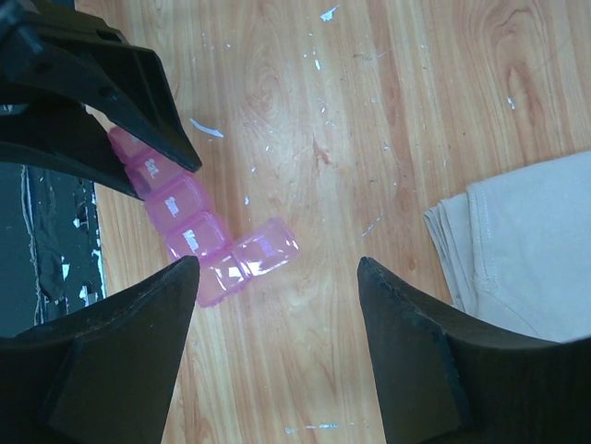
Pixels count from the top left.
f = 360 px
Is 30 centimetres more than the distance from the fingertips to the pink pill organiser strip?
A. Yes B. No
A.
